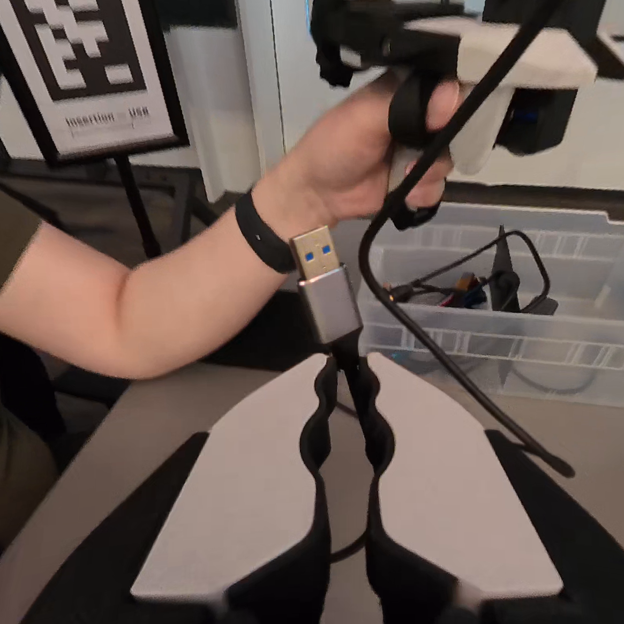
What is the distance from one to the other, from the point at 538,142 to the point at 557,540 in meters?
0.200

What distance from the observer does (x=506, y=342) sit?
1.144ft

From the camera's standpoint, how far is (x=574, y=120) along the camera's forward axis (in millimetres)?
2470

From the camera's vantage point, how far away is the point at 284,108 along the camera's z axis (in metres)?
2.817

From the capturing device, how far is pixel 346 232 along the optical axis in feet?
2.256

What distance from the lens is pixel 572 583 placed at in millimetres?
55

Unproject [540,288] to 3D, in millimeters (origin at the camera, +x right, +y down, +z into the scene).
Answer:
(286, -27, 519)

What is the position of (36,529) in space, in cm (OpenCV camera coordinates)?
(-20.2, 16.3, 31.9)

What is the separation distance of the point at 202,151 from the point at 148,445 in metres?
2.521

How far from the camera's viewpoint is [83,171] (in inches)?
69.02

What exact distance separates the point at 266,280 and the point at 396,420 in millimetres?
276

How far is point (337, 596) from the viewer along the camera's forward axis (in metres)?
0.257

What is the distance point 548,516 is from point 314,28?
12.07 inches

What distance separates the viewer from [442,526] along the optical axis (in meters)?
0.067

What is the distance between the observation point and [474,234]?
51.1 centimetres

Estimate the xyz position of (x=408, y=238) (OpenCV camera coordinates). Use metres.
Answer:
(0.121, -0.085, 0.533)
